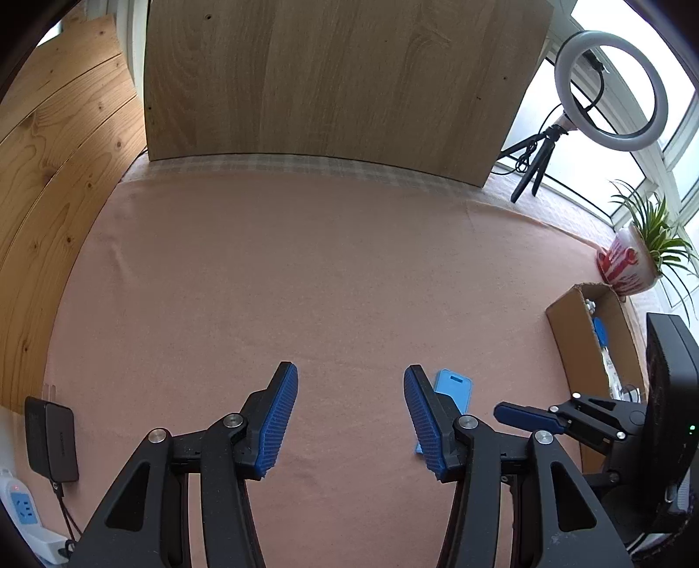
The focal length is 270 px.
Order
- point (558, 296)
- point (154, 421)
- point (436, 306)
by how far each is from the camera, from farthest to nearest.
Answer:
point (558, 296), point (436, 306), point (154, 421)

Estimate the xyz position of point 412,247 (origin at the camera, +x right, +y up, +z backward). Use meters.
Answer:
(0.069, 0.055, -0.290)

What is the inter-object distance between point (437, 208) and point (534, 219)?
0.817 ft

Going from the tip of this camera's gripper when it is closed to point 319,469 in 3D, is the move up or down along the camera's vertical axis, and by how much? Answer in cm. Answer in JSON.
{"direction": "down", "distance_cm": 8.8}

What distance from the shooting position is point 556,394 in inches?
9.44

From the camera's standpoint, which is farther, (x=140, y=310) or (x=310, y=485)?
(x=140, y=310)

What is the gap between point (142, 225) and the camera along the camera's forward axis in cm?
22.4

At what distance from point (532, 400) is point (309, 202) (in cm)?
33.4

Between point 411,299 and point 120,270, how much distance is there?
0.293 m

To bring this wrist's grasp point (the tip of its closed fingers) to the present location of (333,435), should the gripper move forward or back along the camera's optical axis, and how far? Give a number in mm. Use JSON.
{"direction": "forward", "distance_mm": 48}

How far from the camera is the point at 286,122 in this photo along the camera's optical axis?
297 millimetres

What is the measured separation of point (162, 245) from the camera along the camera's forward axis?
0.219 m

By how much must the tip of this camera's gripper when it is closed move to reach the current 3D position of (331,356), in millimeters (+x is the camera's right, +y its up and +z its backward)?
(-15, -12, -79)

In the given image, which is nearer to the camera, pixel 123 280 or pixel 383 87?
pixel 123 280

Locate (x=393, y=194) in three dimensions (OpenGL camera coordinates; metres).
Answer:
(0.057, 0.134, -0.332)

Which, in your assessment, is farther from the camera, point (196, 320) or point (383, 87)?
point (383, 87)

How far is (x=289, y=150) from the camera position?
32.8cm

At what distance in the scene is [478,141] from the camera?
34.7cm

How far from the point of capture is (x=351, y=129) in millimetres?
319

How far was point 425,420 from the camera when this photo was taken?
8.4 centimetres

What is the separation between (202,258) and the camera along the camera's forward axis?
0.224 meters

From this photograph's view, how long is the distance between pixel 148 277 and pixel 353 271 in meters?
0.199

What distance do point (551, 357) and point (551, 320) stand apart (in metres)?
0.054

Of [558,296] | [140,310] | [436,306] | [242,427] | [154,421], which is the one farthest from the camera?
[558,296]

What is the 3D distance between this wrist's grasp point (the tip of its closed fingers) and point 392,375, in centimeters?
9.3

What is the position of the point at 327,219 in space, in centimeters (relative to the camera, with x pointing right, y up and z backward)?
(-2.5, 8.4, -28.2)

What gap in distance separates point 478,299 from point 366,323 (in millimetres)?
139
